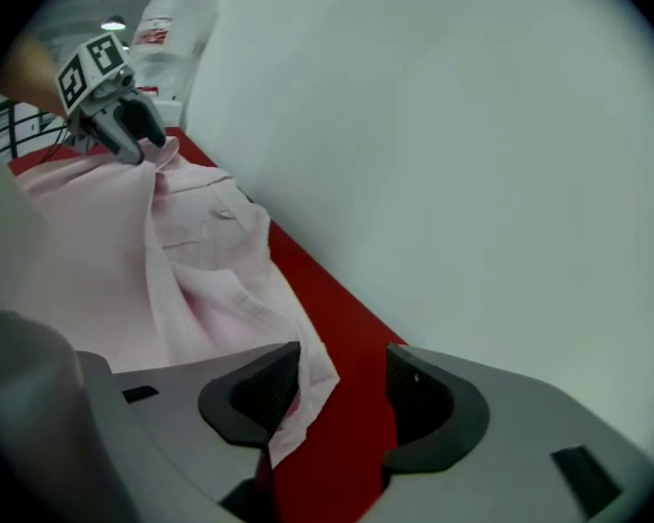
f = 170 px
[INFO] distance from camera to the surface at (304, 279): 21.0cm
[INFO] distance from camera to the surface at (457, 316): 16.0cm
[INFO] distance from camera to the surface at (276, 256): 21.9cm
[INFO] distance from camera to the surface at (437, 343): 18.1cm
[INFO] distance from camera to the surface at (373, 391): 14.0cm
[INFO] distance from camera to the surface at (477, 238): 13.0cm
